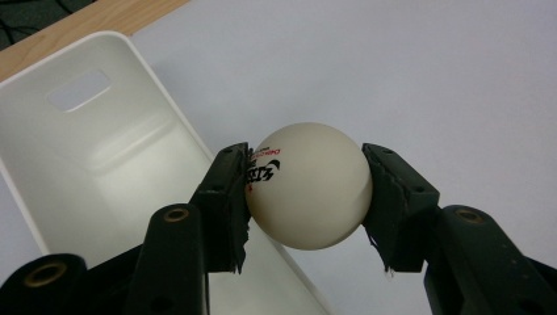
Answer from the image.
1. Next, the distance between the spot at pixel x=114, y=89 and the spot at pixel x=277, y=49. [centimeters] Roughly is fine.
Best guess: 16 centimeters.
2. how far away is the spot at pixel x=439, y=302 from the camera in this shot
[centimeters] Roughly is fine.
Looks like 6 centimeters.
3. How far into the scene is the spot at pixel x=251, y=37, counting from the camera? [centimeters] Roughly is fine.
Estimated at 30 centimeters.
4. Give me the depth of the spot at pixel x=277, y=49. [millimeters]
It's about 291 millimeters away.
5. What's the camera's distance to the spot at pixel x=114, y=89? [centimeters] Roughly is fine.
The spot at pixel x=114, y=89 sits about 22 centimeters away.
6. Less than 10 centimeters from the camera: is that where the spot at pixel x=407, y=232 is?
Yes.
